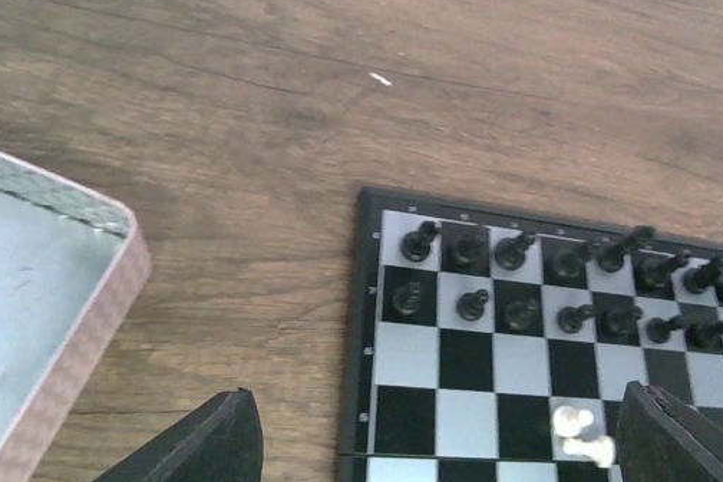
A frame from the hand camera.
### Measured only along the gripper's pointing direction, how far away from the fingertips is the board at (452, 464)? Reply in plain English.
The fingertips would draw level with the board after a forward move of 12.3 centimeters.

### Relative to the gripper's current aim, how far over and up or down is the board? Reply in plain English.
Aligning the claw with the board in the end effector's frame takes 0.7 centimeters right and 15.0 centimeters down.

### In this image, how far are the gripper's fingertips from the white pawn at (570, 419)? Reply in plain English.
The distance separating the white pawn at (570, 419) from the fingertips is 22.2 centimeters.

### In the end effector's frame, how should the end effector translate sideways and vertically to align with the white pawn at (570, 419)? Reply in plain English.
Aligning the claw with the white pawn at (570, 419) in the tool frame takes 6.9 centimeters right and 14.8 centimeters down.

